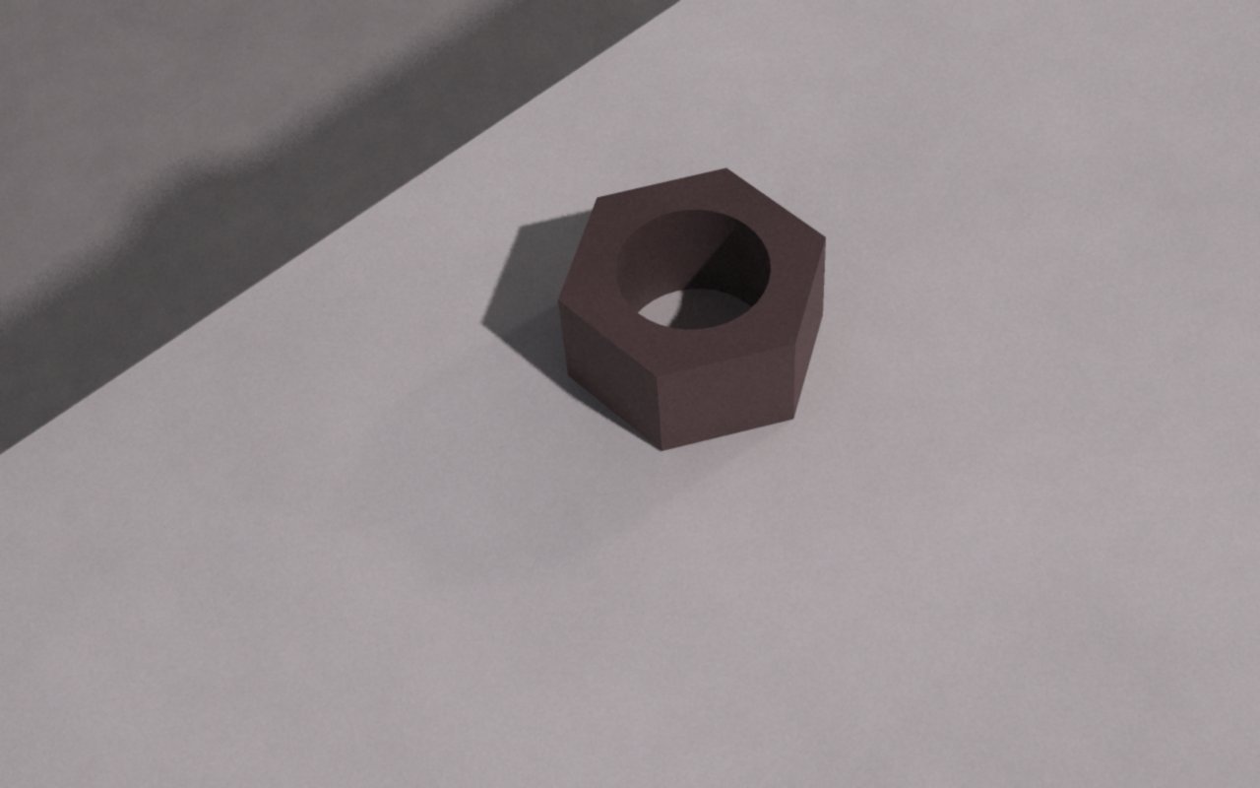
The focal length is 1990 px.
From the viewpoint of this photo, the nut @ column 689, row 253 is 33 centimetres away.
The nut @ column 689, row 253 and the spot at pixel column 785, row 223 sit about 2 centimetres from each other.
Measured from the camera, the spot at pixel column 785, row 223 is 32 centimetres away.
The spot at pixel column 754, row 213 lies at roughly 32 centimetres from the camera.
